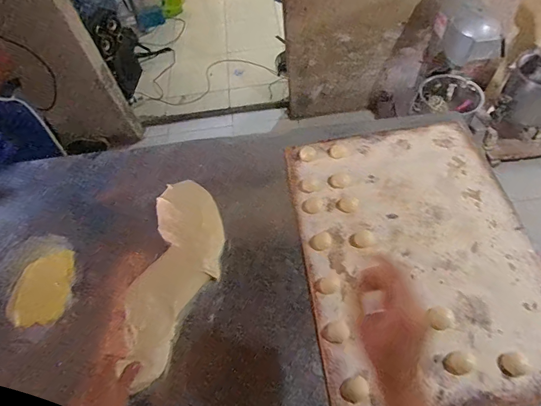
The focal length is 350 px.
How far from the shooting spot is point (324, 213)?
717 millimetres

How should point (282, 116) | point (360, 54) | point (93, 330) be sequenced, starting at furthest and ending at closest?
1. point (282, 116)
2. point (360, 54)
3. point (93, 330)

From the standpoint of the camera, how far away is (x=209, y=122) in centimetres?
213.9

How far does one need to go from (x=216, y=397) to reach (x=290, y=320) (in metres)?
0.167

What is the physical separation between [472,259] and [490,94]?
1528 millimetres

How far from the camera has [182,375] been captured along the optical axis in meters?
0.579

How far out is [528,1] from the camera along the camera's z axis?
57.12 inches

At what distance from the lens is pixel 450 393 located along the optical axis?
1.684 ft

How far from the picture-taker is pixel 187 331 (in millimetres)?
619

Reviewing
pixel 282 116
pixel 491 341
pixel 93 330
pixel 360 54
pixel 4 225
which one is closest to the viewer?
pixel 491 341

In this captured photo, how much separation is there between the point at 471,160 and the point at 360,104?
4.612ft

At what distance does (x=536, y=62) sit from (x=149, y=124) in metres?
2.012

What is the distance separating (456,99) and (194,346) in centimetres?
174.4

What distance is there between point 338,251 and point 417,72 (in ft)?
5.095

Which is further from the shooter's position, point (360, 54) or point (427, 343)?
point (360, 54)

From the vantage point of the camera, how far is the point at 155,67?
7.884 feet

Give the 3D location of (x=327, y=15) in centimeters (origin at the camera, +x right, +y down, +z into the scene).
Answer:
(27.9, -90.5, 169.4)

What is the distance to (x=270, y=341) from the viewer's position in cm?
60.2

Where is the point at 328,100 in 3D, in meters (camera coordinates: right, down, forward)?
(0.337, -0.590, 2.014)

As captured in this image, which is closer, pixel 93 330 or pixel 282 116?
pixel 93 330

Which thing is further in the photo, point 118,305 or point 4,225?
point 4,225

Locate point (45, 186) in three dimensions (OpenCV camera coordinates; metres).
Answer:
(-0.504, -0.037, 0.816)

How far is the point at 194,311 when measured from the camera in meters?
0.639
